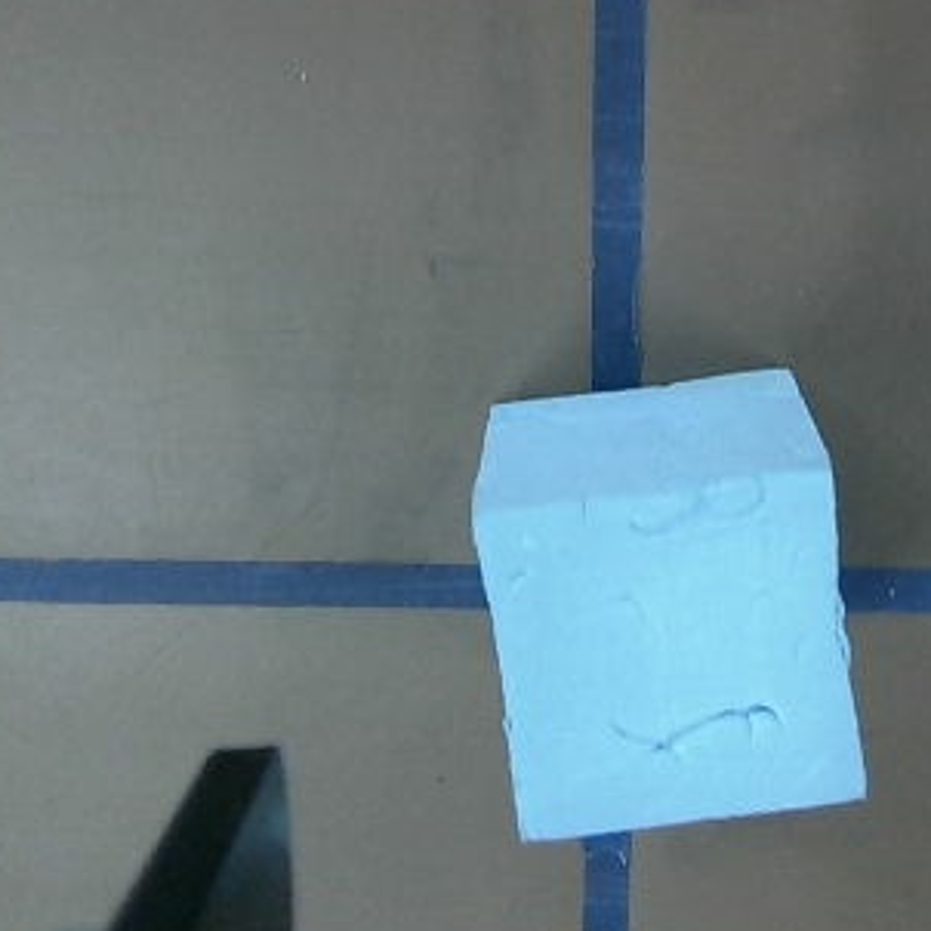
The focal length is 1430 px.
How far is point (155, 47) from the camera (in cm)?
27.1
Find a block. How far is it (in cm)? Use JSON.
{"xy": [652, 525], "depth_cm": 23.1}
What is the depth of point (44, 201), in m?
0.278
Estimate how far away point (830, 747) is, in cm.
23.9
